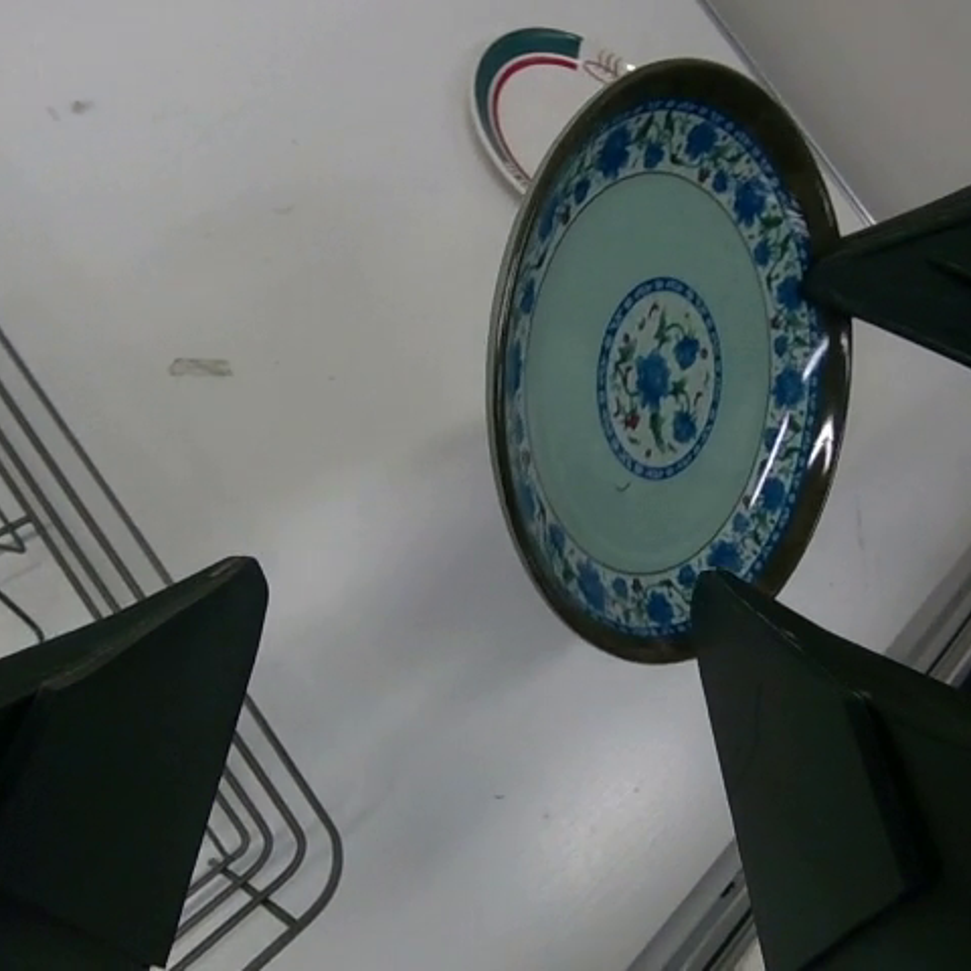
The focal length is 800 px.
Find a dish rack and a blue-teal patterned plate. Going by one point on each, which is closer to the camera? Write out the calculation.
Dish rack: pixel (9, 545), depth ≈ 35.6 cm
Blue-teal patterned plate: pixel (670, 379), depth ≈ 22.1 cm
Depths: 22.1 < 35.6
Answer: blue-teal patterned plate
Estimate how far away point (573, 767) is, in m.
0.428
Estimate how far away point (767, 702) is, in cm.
10.7
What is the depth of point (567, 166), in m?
0.172
